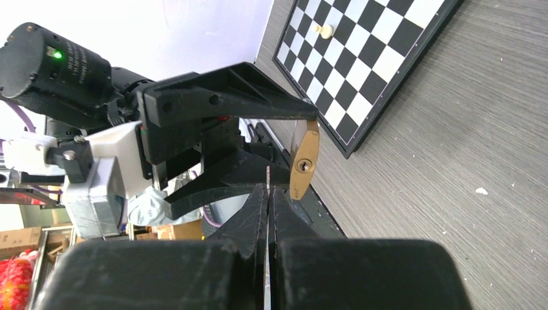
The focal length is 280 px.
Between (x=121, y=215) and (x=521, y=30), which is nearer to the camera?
(x=121, y=215)

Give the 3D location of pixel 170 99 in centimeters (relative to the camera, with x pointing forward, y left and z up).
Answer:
(17.6, 6.6, 3.6)

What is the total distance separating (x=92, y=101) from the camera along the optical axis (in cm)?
22.1

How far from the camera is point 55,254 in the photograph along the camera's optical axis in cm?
356.9

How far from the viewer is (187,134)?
21.8 cm

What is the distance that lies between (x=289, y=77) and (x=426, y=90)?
0.280 m

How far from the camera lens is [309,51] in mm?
499

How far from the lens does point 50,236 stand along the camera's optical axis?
3.648m

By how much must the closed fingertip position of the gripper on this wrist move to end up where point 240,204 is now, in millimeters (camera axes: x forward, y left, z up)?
(655, 99, -122)

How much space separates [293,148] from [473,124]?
205 mm

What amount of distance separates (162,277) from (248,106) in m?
0.177

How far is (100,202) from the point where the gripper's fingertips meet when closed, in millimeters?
101

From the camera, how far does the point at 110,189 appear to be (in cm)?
16.9

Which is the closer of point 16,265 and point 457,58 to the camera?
point 457,58

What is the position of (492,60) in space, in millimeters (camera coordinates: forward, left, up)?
(276, -217, 95)

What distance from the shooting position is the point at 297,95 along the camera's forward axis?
529mm

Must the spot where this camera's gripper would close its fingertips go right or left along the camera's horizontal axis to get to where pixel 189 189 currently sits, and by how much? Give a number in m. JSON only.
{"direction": "left", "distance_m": 0.068}

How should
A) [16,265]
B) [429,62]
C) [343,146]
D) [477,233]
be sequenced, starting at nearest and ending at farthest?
[477,233] → [429,62] → [343,146] → [16,265]

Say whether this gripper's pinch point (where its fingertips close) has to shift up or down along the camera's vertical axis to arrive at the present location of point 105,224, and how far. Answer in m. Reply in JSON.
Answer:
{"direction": "down", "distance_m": 0.026}

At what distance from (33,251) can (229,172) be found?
4.487 m

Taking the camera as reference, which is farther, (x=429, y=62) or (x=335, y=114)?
(x=335, y=114)

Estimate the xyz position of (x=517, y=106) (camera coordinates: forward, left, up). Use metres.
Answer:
(0.259, -0.227, 0.046)

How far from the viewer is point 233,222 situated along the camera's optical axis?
0.295 ft

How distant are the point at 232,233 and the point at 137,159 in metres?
0.152

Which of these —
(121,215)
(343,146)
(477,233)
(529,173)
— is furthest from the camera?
(343,146)

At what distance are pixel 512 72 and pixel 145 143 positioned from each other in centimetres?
33.0

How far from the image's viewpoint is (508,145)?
265mm
